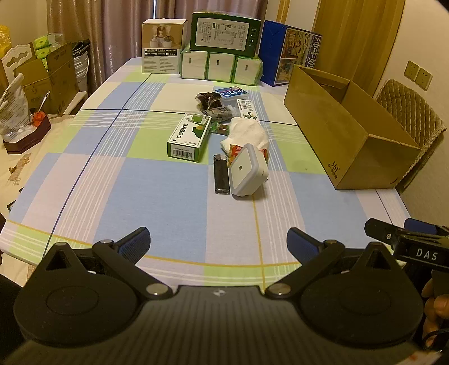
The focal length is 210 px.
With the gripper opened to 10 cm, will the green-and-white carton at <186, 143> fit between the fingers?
Yes.

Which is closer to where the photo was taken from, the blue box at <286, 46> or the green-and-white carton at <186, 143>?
green-and-white carton

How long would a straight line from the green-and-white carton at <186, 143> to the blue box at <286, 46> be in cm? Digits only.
51.7

